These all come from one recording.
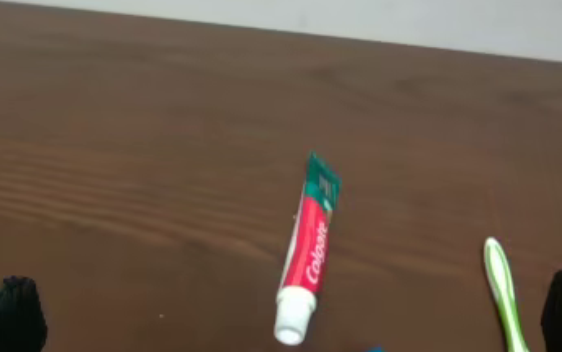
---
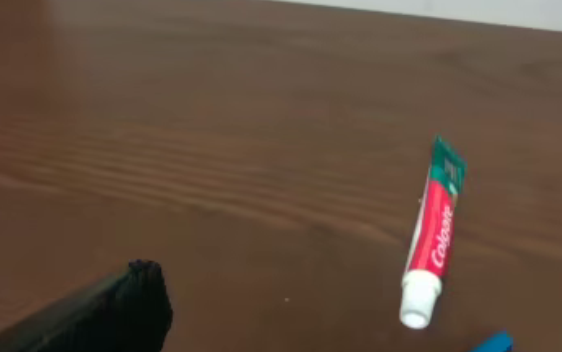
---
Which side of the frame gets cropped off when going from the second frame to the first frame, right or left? left
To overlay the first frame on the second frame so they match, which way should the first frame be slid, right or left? right
